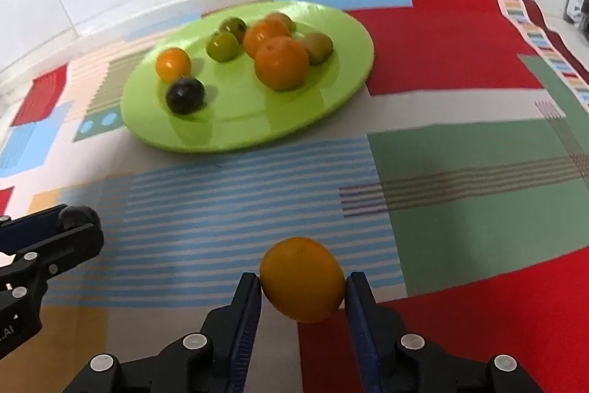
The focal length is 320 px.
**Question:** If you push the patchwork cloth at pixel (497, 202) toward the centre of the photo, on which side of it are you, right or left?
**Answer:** right

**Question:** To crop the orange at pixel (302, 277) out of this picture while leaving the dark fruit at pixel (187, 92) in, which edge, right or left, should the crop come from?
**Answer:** right

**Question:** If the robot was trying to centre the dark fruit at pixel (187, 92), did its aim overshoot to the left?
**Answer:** no

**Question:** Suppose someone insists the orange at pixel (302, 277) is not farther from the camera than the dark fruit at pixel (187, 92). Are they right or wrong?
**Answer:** right

